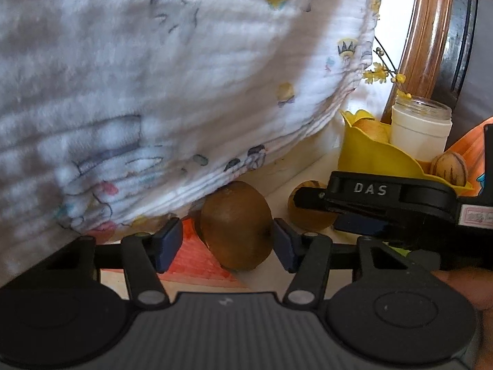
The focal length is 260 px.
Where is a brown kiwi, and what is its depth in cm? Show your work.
Pixel: (237, 224)
Opposite edges: (208, 249), (267, 204)
Span in pixels = √((267 − 208)² + (249 − 204)²) = 74 px
Physical span ≈ 4.9 cm
Depth = focal length × physical span ÷ span in pixels = 260 × 4.9 ÷ 74 = 17.2 cm
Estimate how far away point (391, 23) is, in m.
0.334
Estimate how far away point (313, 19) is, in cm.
14.9
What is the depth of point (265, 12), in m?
0.067
